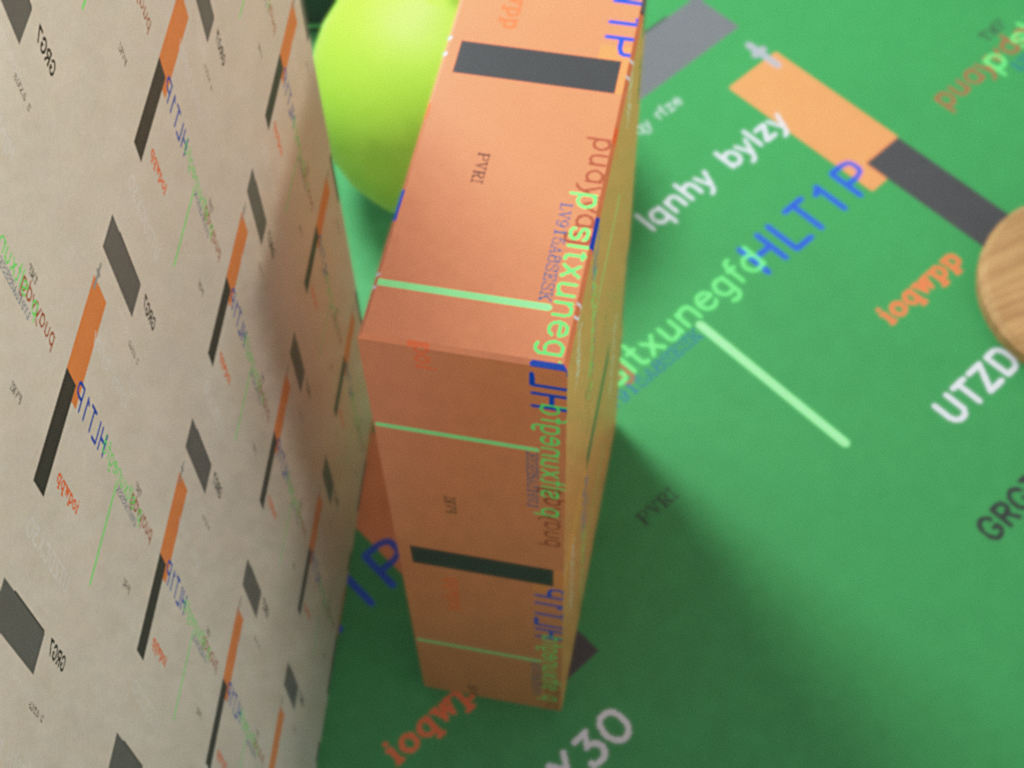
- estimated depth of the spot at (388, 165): 43 cm
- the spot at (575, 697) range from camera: 39 cm
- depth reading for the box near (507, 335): 25 cm
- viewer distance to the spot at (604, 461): 41 cm
